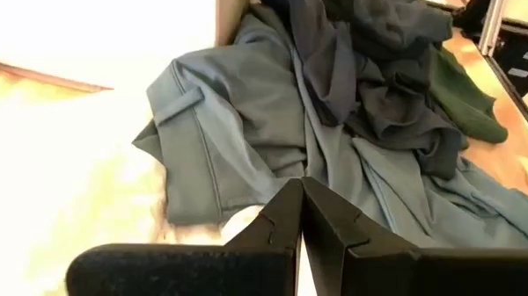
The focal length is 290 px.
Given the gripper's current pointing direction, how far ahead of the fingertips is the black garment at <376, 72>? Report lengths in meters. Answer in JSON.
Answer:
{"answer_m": 0.239}
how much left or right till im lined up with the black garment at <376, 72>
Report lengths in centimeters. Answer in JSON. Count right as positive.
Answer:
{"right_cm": 11.0}
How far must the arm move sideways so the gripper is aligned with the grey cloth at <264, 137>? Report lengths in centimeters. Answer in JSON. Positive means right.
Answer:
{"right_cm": -1.7}
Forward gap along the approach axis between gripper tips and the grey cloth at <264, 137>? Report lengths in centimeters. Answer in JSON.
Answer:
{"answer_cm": 14.2}
